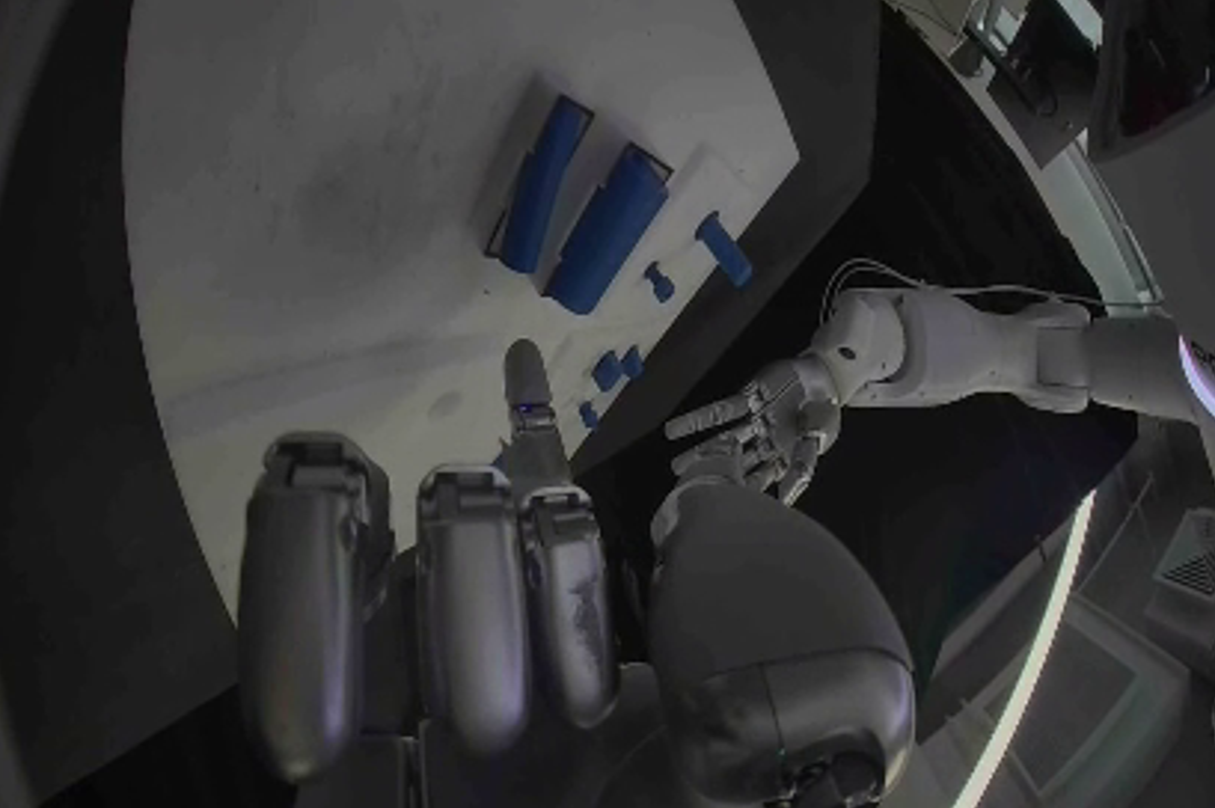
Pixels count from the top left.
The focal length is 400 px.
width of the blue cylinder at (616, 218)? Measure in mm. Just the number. 24
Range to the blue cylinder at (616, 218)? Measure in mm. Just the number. 168
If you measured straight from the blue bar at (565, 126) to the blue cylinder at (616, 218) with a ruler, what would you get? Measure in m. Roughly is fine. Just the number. 0.05
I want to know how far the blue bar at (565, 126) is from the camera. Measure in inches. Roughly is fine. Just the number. 5
